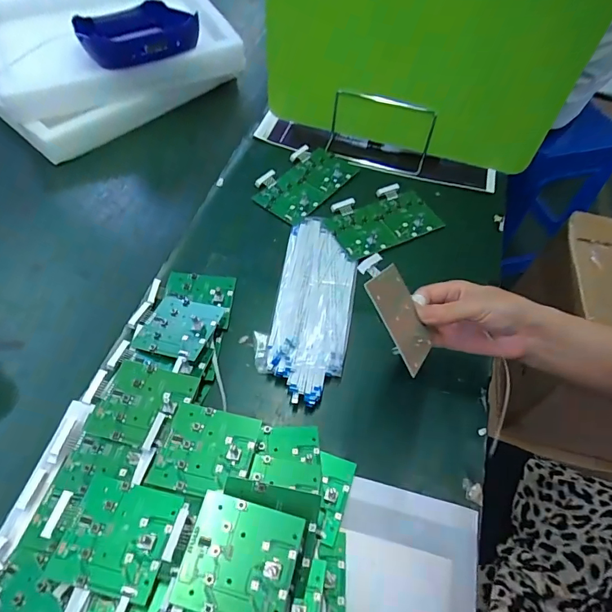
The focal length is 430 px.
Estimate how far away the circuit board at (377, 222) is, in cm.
57.7
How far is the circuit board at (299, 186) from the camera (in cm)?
60.8
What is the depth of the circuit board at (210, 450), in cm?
37.4
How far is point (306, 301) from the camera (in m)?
0.49
